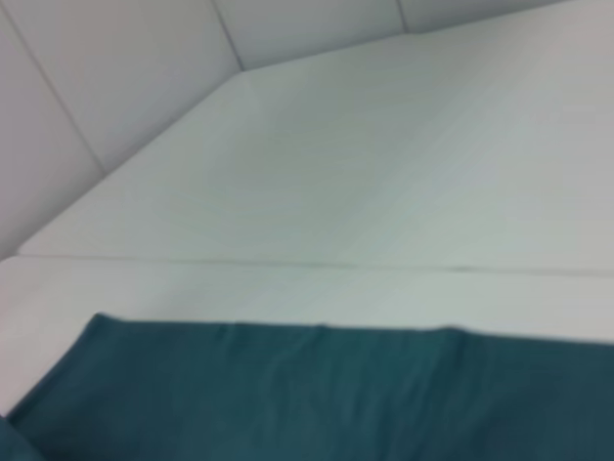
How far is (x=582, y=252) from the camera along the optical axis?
1.438 feet

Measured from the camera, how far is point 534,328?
39.5cm

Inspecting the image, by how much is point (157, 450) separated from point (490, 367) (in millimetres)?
235

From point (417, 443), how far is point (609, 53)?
52.3cm

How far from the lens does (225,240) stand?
67.1cm

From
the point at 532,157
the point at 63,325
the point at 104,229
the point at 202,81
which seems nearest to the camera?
the point at 532,157

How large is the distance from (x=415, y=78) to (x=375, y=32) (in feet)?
0.763

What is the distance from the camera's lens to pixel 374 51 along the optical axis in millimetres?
1018

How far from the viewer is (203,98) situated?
121.5cm

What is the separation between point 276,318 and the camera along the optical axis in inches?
20.24

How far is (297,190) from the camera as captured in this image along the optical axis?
70.7 cm

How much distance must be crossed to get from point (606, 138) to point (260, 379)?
14.24 inches

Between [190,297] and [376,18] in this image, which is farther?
[376,18]

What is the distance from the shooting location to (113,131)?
1.080 metres

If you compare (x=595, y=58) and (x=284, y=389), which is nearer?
(x=284, y=389)

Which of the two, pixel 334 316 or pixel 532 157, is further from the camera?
pixel 532 157

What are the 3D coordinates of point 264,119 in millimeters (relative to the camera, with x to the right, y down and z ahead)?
(-66, -172, 962)

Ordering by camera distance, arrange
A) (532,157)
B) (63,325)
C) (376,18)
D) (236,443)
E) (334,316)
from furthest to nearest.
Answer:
1. (376,18)
2. (63,325)
3. (532,157)
4. (334,316)
5. (236,443)

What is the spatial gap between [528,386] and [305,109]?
0.645 meters

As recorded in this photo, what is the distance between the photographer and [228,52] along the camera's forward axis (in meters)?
1.244

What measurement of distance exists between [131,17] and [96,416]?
2.617ft

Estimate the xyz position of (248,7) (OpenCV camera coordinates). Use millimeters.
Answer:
(-109, -411, 1158)

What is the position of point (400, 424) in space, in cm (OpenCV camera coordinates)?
(5.6, 11.6, 37.1)
